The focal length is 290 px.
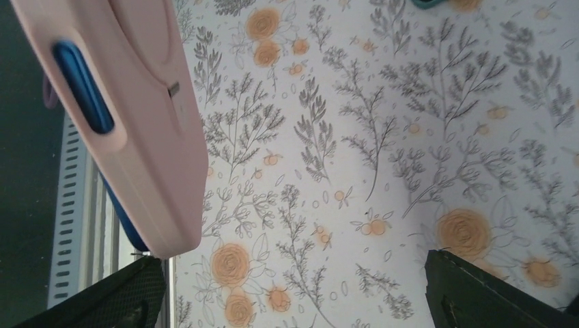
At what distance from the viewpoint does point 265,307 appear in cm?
25.8

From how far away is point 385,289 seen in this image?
9.35 inches

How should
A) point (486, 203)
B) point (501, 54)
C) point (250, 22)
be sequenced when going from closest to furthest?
point (486, 203) < point (501, 54) < point (250, 22)

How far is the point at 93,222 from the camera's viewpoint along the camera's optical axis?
1.061ft

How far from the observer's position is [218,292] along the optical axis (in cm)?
27.3

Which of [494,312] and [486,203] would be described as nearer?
[494,312]

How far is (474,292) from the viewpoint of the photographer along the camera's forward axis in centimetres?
7.1

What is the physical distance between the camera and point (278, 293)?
258 mm

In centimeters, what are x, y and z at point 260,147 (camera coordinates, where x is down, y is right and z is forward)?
(-2.0, -3.1, 29.6)

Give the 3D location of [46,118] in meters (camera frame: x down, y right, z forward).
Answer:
(-0.063, -0.320, 0.380)

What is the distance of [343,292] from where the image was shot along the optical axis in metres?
0.245

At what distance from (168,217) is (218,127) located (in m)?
0.249

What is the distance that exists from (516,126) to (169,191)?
27.6 centimetres

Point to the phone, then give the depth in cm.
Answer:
[80, 82], 5.8 cm

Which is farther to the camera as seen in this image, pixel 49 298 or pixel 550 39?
pixel 49 298

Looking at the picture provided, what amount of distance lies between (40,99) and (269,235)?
0.373 m

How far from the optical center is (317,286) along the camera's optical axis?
0.251m

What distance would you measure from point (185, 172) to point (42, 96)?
1.423ft
